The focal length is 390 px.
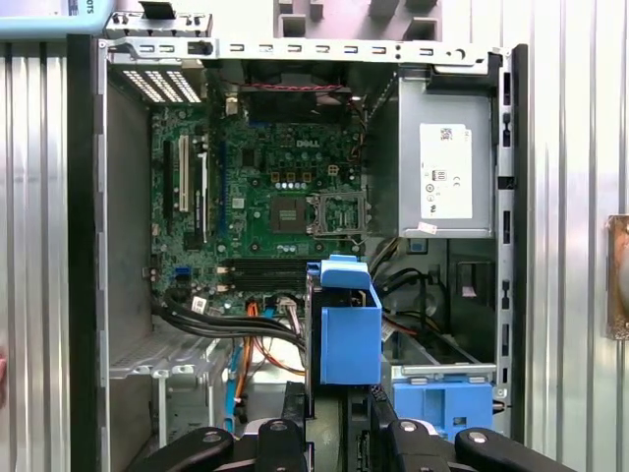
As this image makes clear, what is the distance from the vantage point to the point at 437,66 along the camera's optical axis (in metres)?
0.31

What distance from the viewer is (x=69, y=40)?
290 millimetres

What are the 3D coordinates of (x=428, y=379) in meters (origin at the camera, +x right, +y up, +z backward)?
(0.093, -0.114, -0.318)

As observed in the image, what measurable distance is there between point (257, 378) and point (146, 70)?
35.4cm

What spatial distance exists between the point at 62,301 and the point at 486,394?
0.47 m

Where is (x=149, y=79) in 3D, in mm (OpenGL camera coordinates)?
(-159, 155, -371)

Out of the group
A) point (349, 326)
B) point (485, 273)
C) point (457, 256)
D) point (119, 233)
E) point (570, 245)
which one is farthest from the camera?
point (570, 245)

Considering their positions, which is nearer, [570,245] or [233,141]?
[233,141]

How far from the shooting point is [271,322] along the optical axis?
0.40 meters

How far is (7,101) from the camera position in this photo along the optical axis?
45.7 centimetres

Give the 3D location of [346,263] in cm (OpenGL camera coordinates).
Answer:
(1.2, -0.8, -14.4)

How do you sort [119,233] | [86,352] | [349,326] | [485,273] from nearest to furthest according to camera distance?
[349,326]
[86,352]
[485,273]
[119,233]

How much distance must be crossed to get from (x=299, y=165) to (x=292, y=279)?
13.3cm

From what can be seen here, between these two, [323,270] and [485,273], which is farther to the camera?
[485,273]

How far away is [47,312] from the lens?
1.513 ft

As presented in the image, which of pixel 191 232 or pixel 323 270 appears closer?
pixel 323 270

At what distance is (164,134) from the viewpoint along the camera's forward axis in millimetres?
447

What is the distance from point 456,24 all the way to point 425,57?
0.769 feet

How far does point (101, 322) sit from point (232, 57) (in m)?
0.23

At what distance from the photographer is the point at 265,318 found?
0.40 m

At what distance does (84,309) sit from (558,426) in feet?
1.83

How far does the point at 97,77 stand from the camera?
297 millimetres

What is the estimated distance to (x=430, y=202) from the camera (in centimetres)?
31.9
